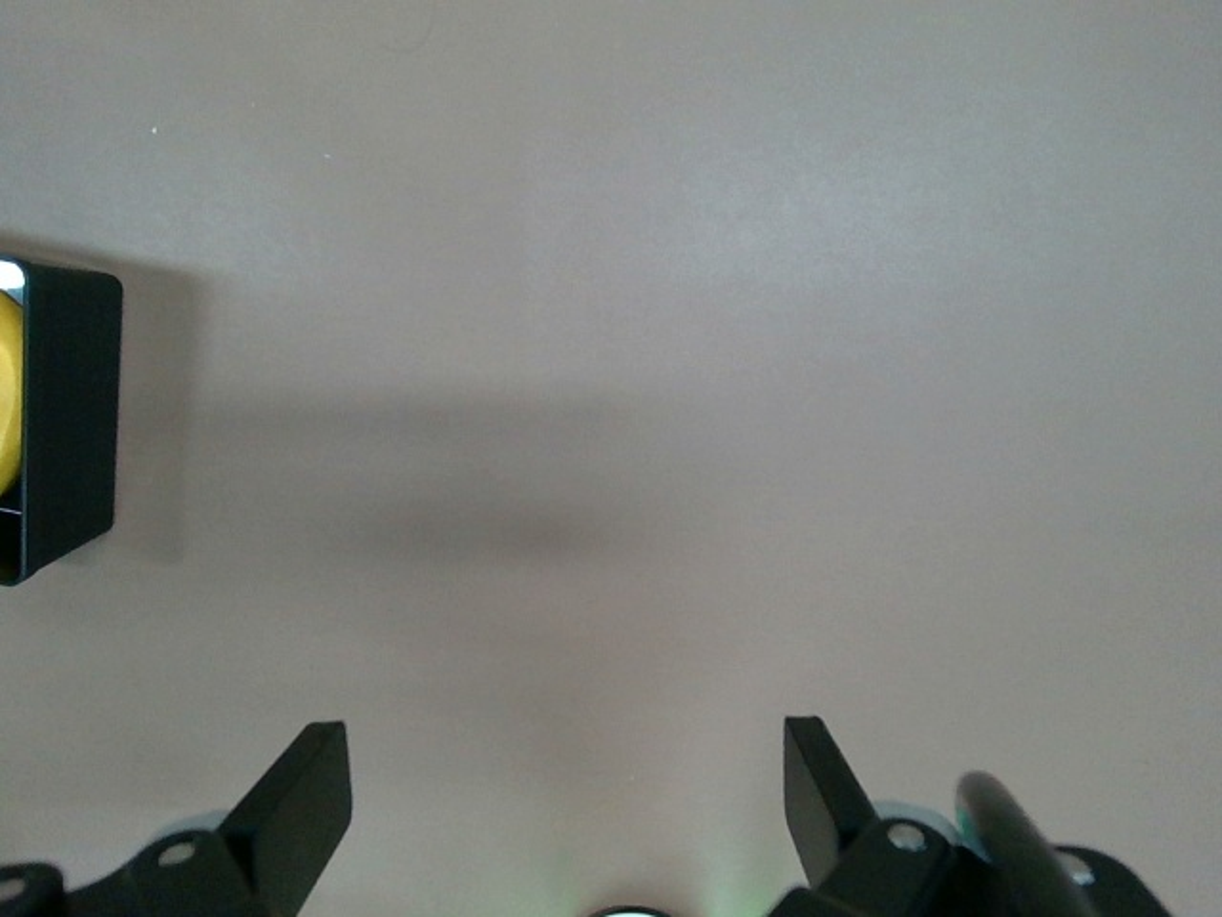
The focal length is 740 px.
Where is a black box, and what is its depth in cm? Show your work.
Location: (58, 507)
Edge pixels: (61, 268), (61, 556)
Apparent size = 556 - 268 = 288 px
True size ≈ 22.1 cm
Distance from the camera = focal length * true size / apparent size = 740 * 22.1 / 288 = 56.8 cm
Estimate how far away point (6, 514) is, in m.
0.575
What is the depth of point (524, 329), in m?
0.585
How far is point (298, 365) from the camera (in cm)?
60.4
